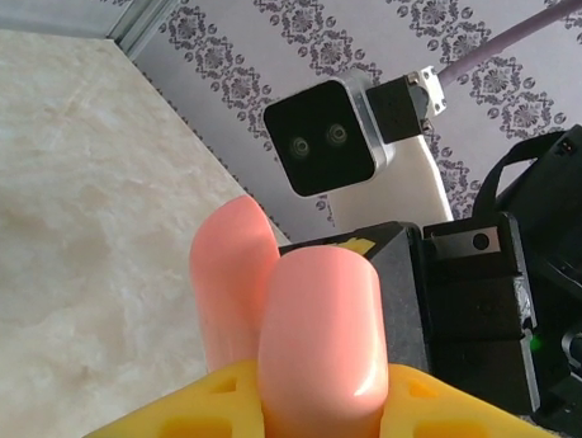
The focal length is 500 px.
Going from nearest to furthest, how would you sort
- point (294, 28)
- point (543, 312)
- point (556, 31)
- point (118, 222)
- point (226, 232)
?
point (226, 232) < point (543, 312) < point (118, 222) < point (556, 31) < point (294, 28)

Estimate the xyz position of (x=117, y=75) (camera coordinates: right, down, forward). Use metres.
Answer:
(-0.224, -0.185, 0.653)

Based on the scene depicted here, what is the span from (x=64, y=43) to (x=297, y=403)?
2.129ft

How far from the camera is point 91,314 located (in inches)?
15.21

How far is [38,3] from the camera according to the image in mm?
597

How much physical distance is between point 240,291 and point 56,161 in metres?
0.429

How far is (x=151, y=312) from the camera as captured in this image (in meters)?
0.429

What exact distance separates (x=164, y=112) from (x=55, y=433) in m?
0.460

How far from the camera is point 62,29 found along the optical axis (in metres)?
0.663

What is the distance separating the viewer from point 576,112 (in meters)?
0.601

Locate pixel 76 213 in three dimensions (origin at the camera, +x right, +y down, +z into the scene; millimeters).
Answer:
(-186, -4, 444)

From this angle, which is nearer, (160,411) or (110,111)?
(160,411)

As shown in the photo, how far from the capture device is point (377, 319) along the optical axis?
0.265 feet

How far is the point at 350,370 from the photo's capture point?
71mm

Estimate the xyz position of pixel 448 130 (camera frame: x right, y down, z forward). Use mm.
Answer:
(212, -119, 658)

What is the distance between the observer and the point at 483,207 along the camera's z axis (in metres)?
0.238

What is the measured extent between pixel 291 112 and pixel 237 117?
22.54 inches

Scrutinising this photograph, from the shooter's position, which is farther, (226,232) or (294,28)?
(294,28)

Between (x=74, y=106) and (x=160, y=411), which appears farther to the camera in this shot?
(x=74, y=106)

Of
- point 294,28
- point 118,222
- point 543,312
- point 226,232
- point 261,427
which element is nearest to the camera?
point 261,427

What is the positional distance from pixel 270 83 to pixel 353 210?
545mm

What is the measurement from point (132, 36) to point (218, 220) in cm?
73.7

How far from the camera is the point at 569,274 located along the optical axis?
0.223m
